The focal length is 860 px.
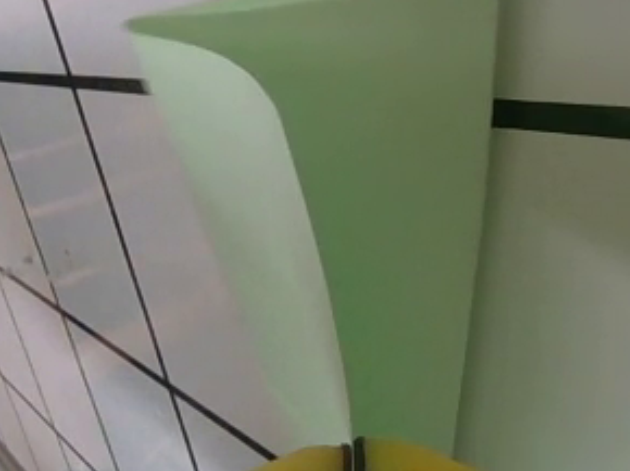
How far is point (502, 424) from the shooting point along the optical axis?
0.461 ft

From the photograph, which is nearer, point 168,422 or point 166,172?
point 166,172

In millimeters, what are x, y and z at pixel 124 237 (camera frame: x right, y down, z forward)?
(-56, 0, 256)

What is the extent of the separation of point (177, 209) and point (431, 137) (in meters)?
0.119

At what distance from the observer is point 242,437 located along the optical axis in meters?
0.242

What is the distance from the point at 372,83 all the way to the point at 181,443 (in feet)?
0.701

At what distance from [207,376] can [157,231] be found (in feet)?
0.145

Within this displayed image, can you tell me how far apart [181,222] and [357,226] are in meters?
0.117

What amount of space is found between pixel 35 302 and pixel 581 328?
0.314 meters

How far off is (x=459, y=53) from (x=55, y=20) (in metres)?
0.161

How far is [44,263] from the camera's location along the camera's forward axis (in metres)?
0.347

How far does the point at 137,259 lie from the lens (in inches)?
9.96

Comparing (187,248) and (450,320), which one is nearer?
(450,320)

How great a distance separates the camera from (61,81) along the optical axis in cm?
24.7

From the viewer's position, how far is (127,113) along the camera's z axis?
0.713 ft

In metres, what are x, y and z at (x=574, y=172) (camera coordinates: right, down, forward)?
(0.032, -0.008, 0.106)

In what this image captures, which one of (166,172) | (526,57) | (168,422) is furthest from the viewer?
(168,422)

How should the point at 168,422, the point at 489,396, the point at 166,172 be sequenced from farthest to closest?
the point at 168,422, the point at 166,172, the point at 489,396

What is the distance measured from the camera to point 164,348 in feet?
0.872

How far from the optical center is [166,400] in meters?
0.285

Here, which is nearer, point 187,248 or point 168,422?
point 187,248

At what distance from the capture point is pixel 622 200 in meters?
0.102

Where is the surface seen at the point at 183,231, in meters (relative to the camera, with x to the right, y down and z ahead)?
(-0.033, -0.001, 0.216)
